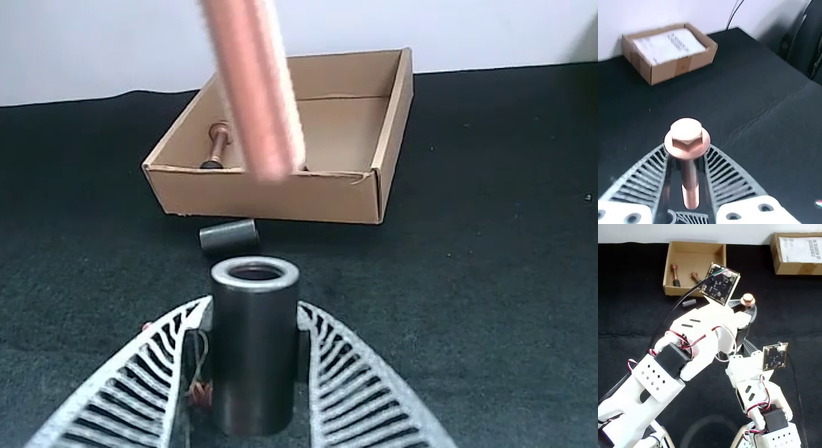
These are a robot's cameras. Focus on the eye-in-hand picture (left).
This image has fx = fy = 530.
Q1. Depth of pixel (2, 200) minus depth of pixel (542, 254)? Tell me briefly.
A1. Measured from the camera, pixel (2, 200) sits behind pixel (542, 254) by 14.9cm.

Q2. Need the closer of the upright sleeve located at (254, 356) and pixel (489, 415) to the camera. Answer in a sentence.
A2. Weighing the upright sleeve located at (254, 356) against pixel (489, 415) for camera distance, the nearer is the upright sleeve located at (254, 356).

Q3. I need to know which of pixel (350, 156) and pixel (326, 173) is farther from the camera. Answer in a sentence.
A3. Comparing pixel (326, 173) and pixel (350, 156), the more distant object is pixel (350, 156).

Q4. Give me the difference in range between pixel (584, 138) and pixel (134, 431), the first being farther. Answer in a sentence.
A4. The camera's distance to pixel (584, 138) is greater than its distance to pixel (134, 431) by 26.3cm.

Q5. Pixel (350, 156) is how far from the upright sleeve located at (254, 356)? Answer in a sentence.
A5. Between the upright sleeve located at (254, 356) and pixel (350, 156), the distance is 28.4cm.

